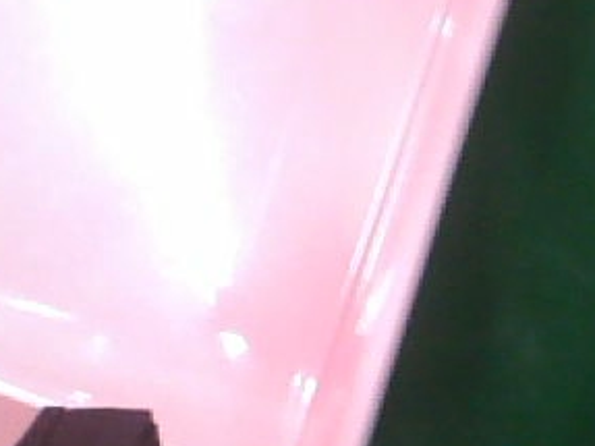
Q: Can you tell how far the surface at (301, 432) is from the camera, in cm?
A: 25.4 cm.
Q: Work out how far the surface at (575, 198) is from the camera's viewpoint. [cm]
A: 25.6 cm.
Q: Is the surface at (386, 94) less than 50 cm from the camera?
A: Yes.
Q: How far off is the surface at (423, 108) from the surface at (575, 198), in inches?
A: 1.8 in.
